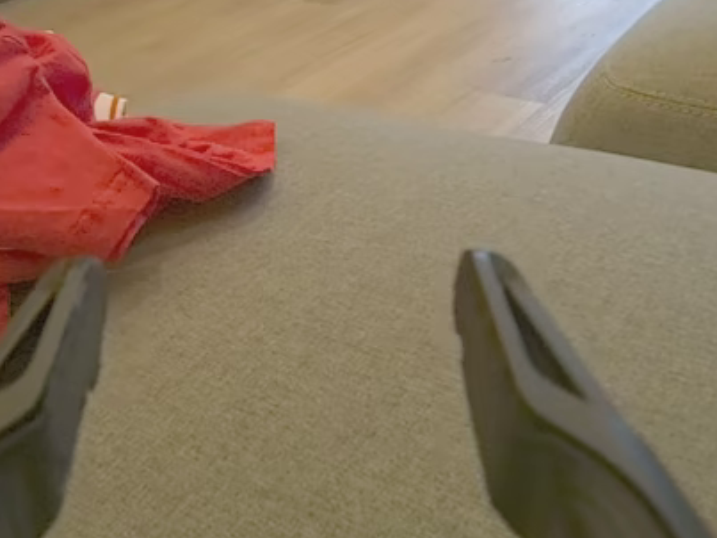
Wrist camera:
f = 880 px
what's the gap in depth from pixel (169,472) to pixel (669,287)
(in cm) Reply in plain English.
Roughly 6.0 cm farther from the camera.
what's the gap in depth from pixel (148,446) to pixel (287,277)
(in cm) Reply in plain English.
Roughly 7.4 cm farther from the camera.
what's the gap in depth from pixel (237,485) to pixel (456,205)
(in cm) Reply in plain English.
Roughly 13.4 cm farther from the camera.
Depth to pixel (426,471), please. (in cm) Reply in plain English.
I'd estimate 26.9 cm.
